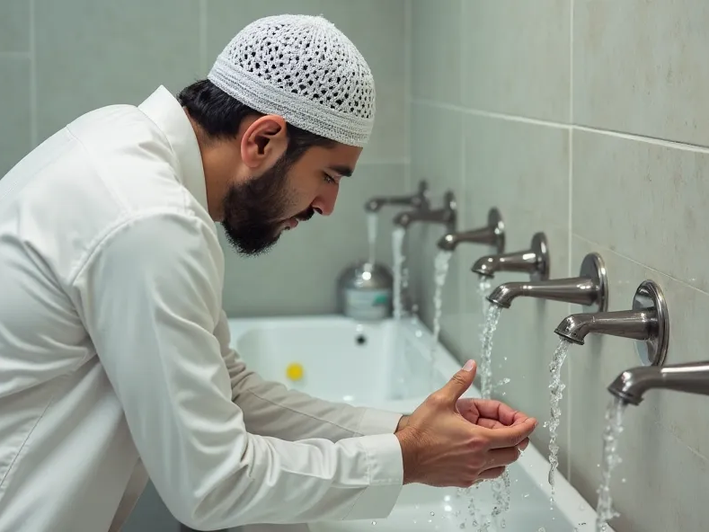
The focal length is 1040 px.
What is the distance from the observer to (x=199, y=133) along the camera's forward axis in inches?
54.6

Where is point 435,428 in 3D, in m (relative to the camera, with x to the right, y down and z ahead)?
(0.10, 0.20, 1.31)

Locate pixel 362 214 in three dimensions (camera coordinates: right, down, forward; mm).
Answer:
(22, -139, 2801)

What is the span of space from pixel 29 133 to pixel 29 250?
5.20 ft

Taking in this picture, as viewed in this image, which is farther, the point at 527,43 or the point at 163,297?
the point at 527,43

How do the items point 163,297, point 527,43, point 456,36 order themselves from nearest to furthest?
1. point 163,297
2. point 527,43
3. point 456,36

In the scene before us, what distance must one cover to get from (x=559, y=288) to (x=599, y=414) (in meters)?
0.18

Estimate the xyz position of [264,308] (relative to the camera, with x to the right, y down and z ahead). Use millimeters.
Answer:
(-243, 115, 2806)

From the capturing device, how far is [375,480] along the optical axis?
1282 mm

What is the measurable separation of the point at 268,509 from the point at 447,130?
4.14ft

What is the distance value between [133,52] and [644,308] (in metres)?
1.81

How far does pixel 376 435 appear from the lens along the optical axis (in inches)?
52.1

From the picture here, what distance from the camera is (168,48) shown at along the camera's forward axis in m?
2.69

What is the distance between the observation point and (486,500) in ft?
5.45

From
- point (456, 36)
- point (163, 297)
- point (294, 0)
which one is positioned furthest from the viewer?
point (294, 0)

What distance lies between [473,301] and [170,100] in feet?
2.97

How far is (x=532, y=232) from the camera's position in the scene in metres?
1.70

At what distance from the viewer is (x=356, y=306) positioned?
268cm

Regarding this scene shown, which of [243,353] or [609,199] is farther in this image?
[243,353]

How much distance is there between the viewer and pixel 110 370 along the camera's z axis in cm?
119

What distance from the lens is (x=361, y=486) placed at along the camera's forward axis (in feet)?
4.20

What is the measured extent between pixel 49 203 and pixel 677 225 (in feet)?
2.35
